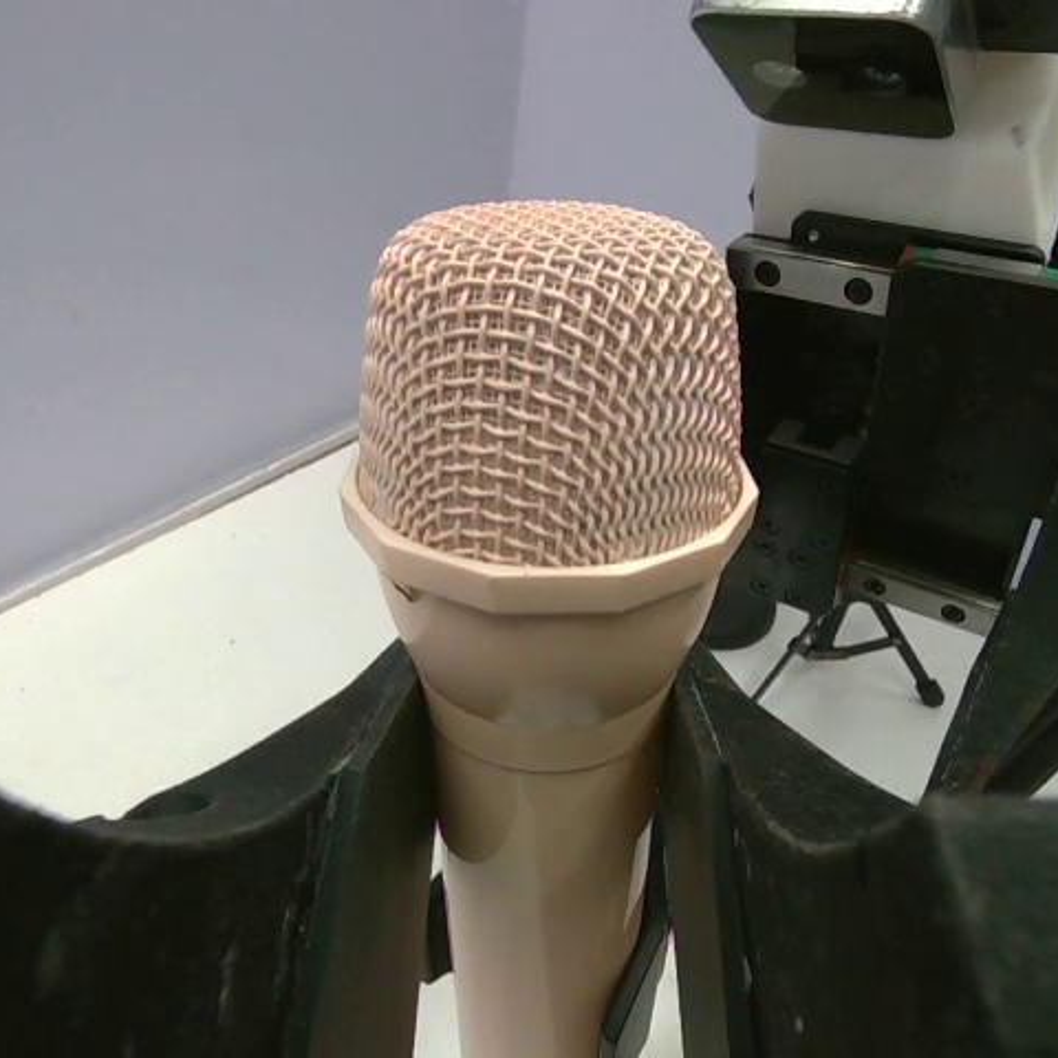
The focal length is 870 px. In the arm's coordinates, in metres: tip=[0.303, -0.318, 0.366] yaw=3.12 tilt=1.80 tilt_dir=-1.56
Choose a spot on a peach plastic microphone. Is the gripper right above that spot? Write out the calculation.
Peach plastic microphone: pixel (552, 490)
Spot straight below the gripper: below the picture
Offset right in the picture ≈ -0.005 m
Offset up in the picture ≈ -0.034 m (as if seen from straight overhead; perspective puts the point's pixel above the landing spot)
Picture right, in the arm's axes = (cos(yaw), sin(yaw)) = (cos(3.12), sin(3.12)) = (-1.000, 0.022)
Picture up, in the arm's axes = (-sin(yaw), cos(yaw)) = (-0.022, -1.000)
Move = offset right * picture right + offset up * picture up = -0.005 * (-1.000, 0.022) + (-0.034) * (-0.022, -1.000) = (0.006, 0.034) m
Goal = tip + move = (0.303, -0.318) + (0.006, 0.034) = (0.309, -0.284) m
Length of the move = sqrt(0.006^2 + 0.034^2) = 0.035 m
Lined up (within 0.02 m)? 0.035 >= 0.02, so no
